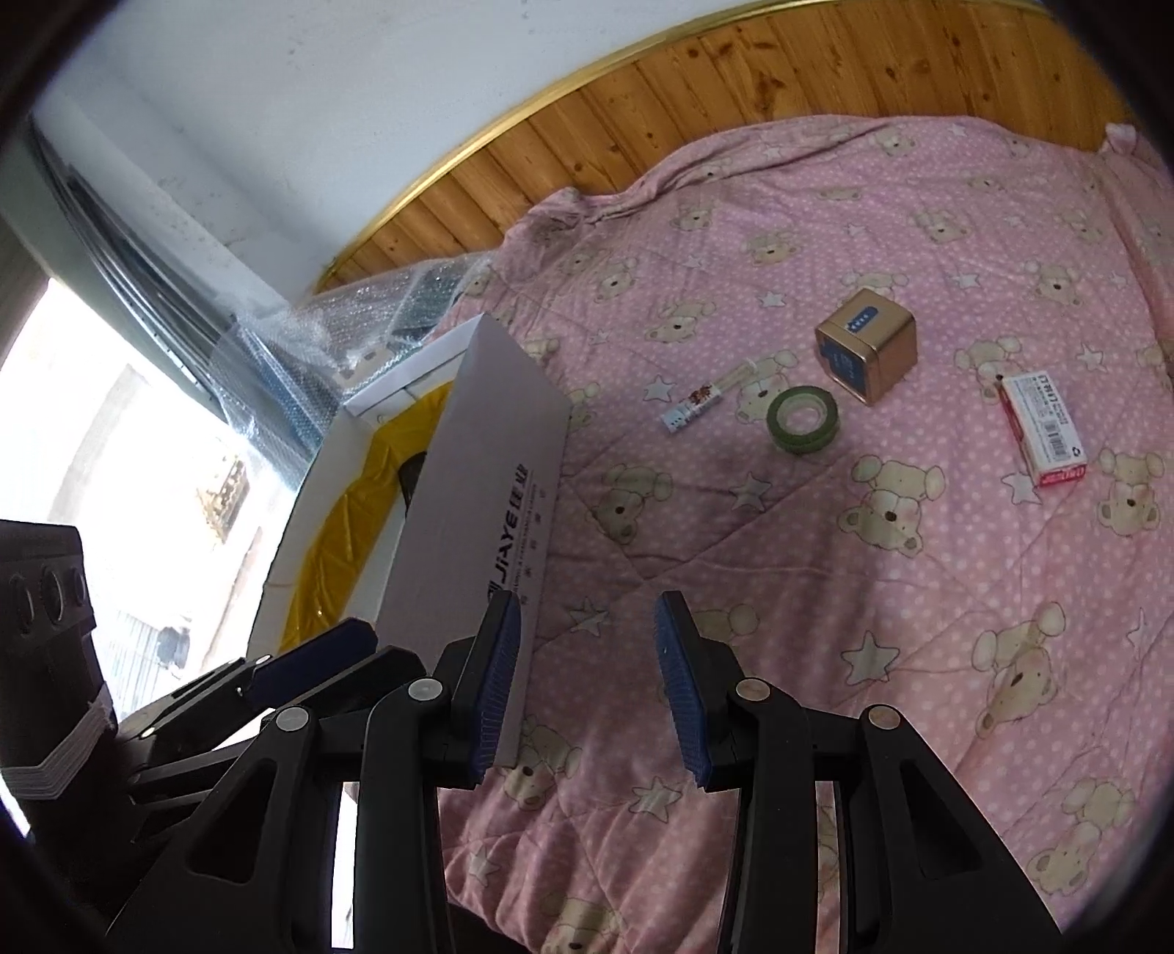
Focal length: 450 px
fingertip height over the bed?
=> 12.7 cm
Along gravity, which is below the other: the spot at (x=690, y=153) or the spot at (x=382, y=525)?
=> The spot at (x=382, y=525)
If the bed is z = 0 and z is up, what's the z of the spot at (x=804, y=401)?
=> 0.0 cm
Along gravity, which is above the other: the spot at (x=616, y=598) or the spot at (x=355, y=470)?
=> The spot at (x=355, y=470)
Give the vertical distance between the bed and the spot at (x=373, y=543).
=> 2.4 cm
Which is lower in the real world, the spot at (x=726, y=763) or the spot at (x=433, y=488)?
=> The spot at (x=433, y=488)
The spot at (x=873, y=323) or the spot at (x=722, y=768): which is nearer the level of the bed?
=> The spot at (x=873, y=323)
